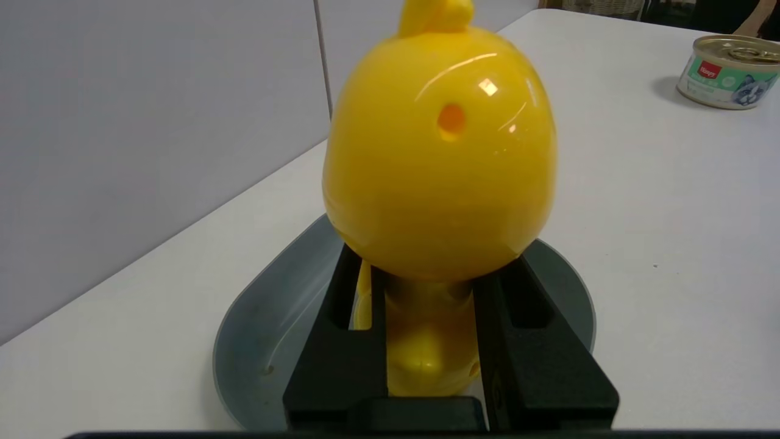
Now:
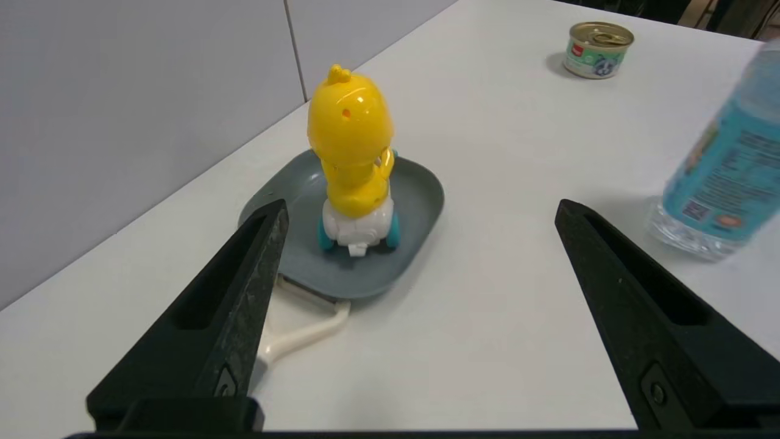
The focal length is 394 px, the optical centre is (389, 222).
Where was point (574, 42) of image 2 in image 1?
[704, 60]
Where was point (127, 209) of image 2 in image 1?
[41, 296]
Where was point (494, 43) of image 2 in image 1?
[573, 66]
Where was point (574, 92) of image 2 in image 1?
[710, 127]
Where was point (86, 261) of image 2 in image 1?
out of view
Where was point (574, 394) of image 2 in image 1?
out of view
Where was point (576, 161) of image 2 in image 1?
[765, 229]
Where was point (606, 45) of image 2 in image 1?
[756, 62]
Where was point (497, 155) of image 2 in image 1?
[630, 217]
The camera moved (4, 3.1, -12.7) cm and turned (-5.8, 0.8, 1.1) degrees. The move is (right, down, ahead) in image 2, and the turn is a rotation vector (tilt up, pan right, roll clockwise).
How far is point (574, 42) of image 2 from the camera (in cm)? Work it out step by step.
Match in image 1: (704, 60)
Lens distortion: small
With the camera's turn undone = (704, 60) rotated by (5.8, -0.8, -1.1) degrees = (707, 7)
Shift in x = 707 − 574 = 133 px
Pixels from centre = 707 − 389 = 318 px
Depth = (focal length × move right − pixels from centre × move ahead) / shift = (394 × 4 − 318 × (-12.7)) / 133 = (1576 − (-4038.6)) / 133 = 5614.6 / 133 = 42.2 cm
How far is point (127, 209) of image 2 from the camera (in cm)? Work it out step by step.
Match in image 1: (41, 296)
Lens distortion: small
With the camera's turn undone = (41, 296) rotated by (5.8, -0.8, -1.1) degrees = (37, 263)
Shift in x = 37 − 127 = -90 px
Pixels from centre = 37 − 389 = -352 px
Depth = (focal length × move right − pixels from centre × move ahead) / shift = (394 × 4 − (-352) × (-12.7)) / (-90) = (1576 − 4470.4) / (-90) = -2894.4 / (-90) = 32.2 cm
